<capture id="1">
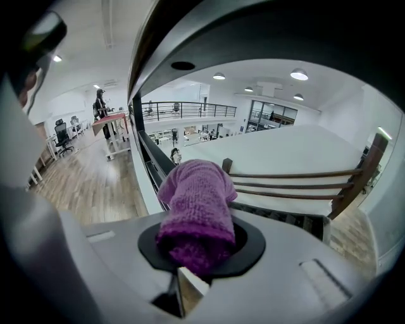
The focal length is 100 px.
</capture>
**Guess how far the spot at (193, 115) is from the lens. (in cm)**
518 centimetres

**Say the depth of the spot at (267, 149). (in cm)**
131 centimetres

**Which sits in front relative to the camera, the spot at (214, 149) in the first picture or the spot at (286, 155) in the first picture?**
The spot at (286, 155) in the first picture

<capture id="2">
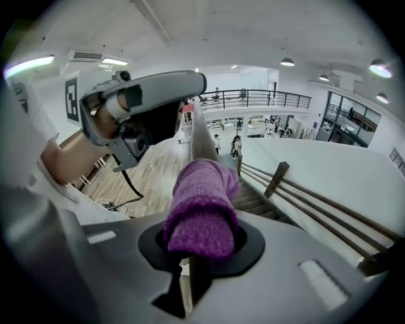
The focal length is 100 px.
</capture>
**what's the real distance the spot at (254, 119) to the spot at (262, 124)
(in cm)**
327 centimetres

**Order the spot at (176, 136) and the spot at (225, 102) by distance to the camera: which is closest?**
The spot at (176, 136)

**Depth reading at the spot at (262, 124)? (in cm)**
568 centimetres

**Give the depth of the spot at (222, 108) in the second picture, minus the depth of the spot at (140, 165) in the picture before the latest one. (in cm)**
322 centimetres

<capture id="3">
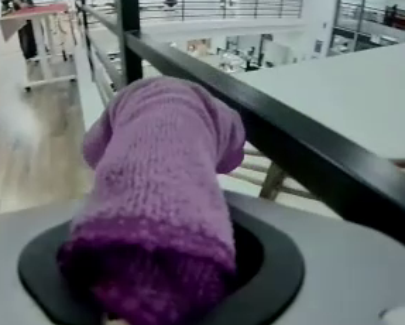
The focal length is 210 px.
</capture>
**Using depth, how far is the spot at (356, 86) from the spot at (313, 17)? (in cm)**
683 centimetres

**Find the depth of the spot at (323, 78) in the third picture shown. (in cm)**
145 centimetres

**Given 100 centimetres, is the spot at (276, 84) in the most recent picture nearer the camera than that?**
No

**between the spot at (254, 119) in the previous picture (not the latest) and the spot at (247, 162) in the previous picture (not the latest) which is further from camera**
The spot at (254, 119) in the previous picture (not the latest)

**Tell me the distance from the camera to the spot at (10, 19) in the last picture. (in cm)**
99 centimetres

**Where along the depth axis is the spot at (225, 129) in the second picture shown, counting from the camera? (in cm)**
833 centimetres

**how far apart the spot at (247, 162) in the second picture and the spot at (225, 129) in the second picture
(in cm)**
579 centimetres

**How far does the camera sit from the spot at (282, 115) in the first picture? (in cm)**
503 centimetres

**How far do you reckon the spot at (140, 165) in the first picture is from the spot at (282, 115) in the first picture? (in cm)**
776 centimetres

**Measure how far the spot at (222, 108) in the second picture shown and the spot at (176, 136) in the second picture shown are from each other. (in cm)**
303 centimetres

